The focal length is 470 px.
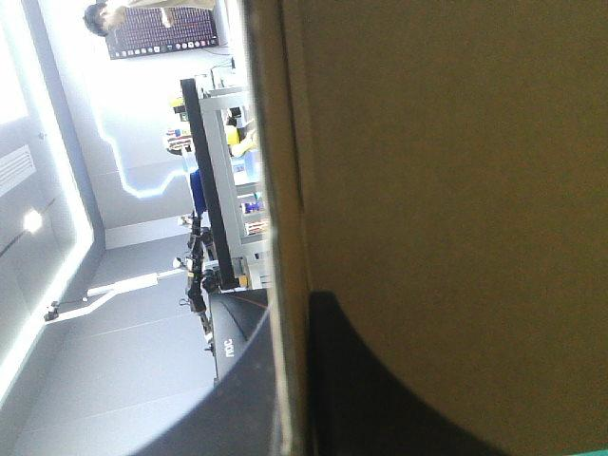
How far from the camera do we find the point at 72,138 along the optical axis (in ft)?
15.973

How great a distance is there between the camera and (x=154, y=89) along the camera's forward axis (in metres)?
5.178

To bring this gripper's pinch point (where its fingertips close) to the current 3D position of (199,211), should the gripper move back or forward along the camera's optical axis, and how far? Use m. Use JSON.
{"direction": "forward", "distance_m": 2.039}

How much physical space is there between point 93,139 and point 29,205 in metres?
1.268

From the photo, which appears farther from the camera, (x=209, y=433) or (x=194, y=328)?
(x=194, y=328)

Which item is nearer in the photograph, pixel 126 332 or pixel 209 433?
pixel 209 433

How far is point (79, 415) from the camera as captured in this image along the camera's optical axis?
9.843ft

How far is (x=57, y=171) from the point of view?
4.526 m

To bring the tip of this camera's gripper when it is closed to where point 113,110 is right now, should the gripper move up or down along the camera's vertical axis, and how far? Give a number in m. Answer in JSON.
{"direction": "up", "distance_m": 1.037}

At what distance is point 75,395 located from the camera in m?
3.147

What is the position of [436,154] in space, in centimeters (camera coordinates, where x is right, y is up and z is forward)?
(3.8, 1.4, 13.2)

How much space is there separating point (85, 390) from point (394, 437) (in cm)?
364.4

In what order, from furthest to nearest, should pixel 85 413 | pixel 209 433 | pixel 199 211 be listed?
pixel 85 413
pixel 199 211
pixel 209 433

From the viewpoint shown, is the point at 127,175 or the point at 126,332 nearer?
the point at 126,332

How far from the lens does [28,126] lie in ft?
13.971

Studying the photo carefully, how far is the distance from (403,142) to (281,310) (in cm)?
6.3

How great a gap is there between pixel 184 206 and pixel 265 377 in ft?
17.820

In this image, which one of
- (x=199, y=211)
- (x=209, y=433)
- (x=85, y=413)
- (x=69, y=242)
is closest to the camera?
(x=209, y=433)

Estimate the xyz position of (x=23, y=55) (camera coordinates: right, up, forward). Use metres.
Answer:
(-2.537, 1.370, 4.351)

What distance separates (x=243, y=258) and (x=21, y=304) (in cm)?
248.2

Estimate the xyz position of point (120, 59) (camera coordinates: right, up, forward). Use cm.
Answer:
(-192.3, 155.6, 506.0)

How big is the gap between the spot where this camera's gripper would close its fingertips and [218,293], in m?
1.719

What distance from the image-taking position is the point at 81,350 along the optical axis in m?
3.542

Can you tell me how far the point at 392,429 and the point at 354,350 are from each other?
2.5 centimetres

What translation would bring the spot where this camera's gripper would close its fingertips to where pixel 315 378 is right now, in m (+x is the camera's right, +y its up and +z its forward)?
(0.001, 0.000, -0.034)

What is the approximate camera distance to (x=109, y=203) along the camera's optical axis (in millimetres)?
5095

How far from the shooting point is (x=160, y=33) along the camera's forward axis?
17.111 ft
